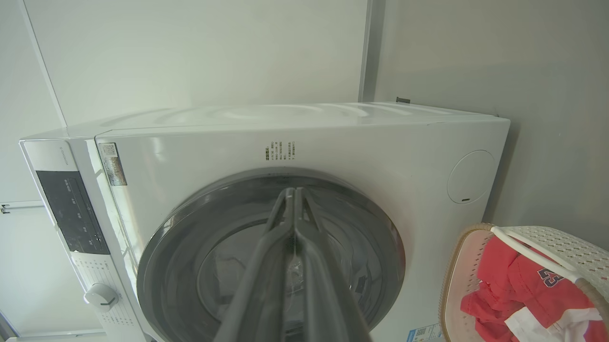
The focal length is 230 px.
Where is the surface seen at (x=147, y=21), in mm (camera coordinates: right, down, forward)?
(-518, -553, 741)

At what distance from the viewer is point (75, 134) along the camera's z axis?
0.376 m

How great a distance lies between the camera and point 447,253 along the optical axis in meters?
0.509

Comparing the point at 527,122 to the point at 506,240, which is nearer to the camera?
the point at 506,240

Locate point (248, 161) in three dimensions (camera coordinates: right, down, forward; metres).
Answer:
(-0.093, -0.046, 0.385)

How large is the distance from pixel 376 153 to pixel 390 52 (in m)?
0.691

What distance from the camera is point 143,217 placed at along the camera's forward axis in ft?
1.288

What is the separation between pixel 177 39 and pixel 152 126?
58.4 cm

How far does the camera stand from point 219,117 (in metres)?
0.461

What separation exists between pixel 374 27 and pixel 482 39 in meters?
0.491

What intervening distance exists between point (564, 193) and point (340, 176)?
368 millimetres

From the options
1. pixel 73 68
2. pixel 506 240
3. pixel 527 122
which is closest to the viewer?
pixel 506 240

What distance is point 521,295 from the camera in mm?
325

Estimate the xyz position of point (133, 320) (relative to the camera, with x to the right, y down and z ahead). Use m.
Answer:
(-0.371, 0.285, 0.491)

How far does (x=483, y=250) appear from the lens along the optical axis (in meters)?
0.404

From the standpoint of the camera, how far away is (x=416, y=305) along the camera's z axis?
1.826ft

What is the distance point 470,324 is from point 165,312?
1.940 feet

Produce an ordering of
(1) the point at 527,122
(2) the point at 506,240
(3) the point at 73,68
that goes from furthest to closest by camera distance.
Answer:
1. (3) the point at 73,68
2. (1) the point at 527,122
3. (2) the point at 506,240

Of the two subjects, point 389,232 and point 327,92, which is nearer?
point 389,232

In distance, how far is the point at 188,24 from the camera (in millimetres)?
768

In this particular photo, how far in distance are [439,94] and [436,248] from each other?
0.428 m

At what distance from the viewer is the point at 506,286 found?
0.345 metres

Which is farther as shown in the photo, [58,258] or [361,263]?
[58,258]
